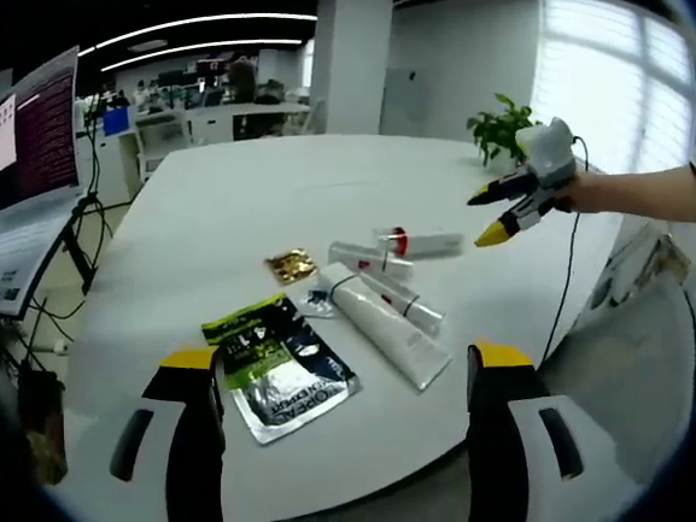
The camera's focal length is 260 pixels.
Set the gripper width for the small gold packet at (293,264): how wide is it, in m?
0.064 meters
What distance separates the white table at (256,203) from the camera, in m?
0.528 meters
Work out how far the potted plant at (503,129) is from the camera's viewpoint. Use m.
0.836 meters
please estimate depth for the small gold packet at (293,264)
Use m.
0.372 meters
